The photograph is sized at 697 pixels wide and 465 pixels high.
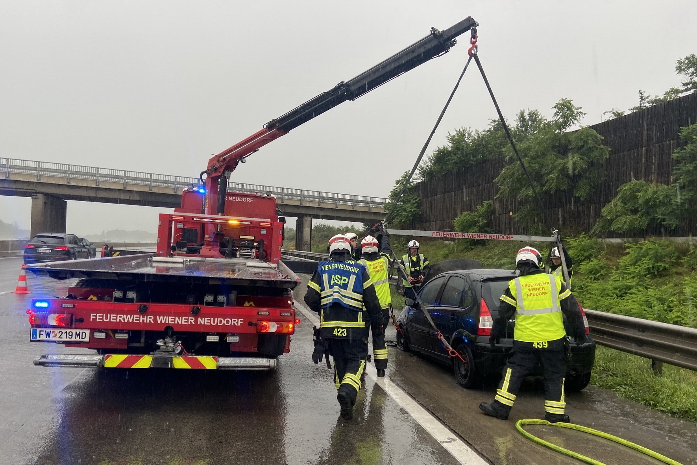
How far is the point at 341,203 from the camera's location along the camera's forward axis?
1828 inches

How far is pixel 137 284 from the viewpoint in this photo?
18.4ft

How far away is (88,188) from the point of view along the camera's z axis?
39594mm

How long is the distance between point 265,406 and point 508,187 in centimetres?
1501

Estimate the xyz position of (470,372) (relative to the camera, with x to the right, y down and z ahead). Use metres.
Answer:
(1.35, 1.54, 6.07)

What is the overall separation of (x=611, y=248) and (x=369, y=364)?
368 inches

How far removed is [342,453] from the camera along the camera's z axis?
4133 mm

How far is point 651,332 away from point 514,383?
2205 mm

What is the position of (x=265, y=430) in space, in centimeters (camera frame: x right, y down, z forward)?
(-70, 167, 464)

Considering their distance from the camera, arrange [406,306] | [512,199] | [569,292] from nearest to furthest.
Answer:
[569,292], [406,306], [512,199]

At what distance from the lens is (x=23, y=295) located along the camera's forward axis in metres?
14.0

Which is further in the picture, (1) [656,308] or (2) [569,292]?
(1) [656,308]

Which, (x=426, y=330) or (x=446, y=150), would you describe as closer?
(x=426, y=330)

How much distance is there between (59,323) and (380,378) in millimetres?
3528

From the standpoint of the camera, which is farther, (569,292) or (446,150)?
(446,150)

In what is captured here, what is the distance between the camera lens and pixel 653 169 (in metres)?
13.3

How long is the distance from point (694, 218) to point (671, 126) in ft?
8.09

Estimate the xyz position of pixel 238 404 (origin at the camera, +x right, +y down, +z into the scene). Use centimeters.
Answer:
(-109, 170, 541)

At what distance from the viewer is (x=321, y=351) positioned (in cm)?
517

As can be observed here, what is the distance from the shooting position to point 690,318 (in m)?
9.38

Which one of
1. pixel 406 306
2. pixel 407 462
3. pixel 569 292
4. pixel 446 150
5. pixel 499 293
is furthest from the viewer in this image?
pixel 446 150

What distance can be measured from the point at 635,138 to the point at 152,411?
1335 centimetres

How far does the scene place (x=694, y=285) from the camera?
403 inches
